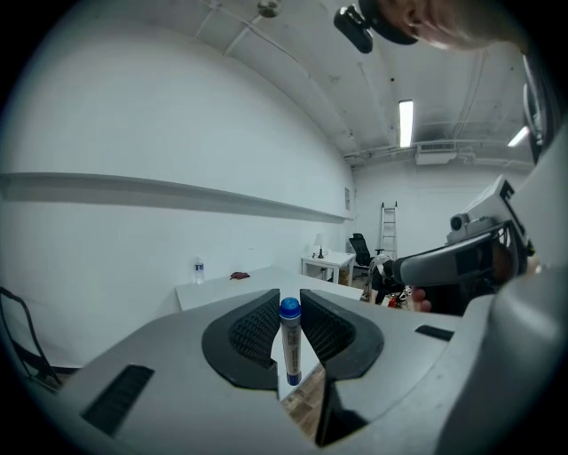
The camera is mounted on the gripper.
1. Are the camera and the point at (x=202, y=179) separated by more than 110 cm?
A. No B. Yes
A
2. Estimate the camera's range to the point at (x=348, y=283).
A. 473.4 cm B. 695.7 cm C. 322.1 cm D. 219.2 cm
D
3. Check which of the point at (x=342, y=309) and the point at (x=188, y=298) is farther from the camera.
A. the point at (x=342, y=309) B. the point at (x=188, y=298)
B
4. Could you estimate how far the point at (x=267, y=339) is from the camera?
A. 39.1 cm B. 4.1 cm C. 18.4 cm D. 8.6 cm
D
5. What distance is the point at (x=316, y=339) from the camera at?
A. 3.9 cm B. 8.2 cm C. 17.4 cm
B
6. What's the depth to the point at (x=185, y=255)?
A. 344.8 cm B. 167.1 cm C. 81.0 cm
C
7. What distance is there between the point at (x=185, y=255) and the point at (x=267, y=339)?
A. 100.8 cm B. 48.1 cm C. 69.6 cm D. 33.2 cm
A
8. How far apart are the point at (x=202, y=179) and the point at (x=342, y=309) in real space, point to point?
A. 21.0 cm B. 96.9 cm C. 45.1 cm D. 9.8 cm
B
